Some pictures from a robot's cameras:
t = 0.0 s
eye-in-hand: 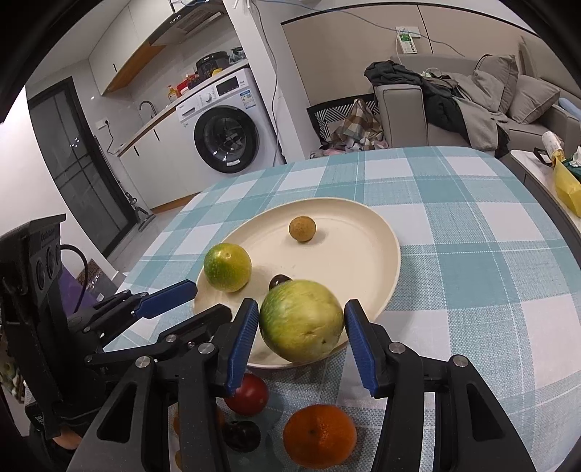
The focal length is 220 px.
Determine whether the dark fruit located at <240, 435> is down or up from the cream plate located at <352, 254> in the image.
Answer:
down
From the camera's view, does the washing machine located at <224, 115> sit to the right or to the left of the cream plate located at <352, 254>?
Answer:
left
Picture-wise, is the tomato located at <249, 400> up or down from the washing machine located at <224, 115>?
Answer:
down
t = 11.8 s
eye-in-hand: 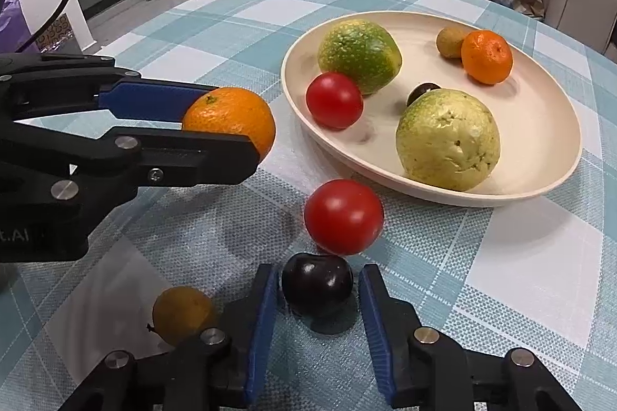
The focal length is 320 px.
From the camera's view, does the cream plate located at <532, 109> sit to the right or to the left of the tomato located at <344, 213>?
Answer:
right
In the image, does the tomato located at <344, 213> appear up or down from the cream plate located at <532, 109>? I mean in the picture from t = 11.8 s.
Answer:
down
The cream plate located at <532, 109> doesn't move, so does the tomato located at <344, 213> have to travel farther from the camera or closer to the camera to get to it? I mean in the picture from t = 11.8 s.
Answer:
farther
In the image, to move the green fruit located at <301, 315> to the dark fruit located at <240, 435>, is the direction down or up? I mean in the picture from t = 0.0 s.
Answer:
down
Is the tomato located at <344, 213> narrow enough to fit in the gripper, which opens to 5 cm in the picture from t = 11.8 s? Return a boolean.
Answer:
true
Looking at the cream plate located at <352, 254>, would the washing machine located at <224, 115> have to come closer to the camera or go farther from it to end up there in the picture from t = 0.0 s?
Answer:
closer
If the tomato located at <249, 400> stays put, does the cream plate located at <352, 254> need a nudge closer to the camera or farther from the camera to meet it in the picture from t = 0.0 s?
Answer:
closer
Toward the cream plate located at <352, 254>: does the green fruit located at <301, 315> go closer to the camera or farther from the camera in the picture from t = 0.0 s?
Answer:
farther
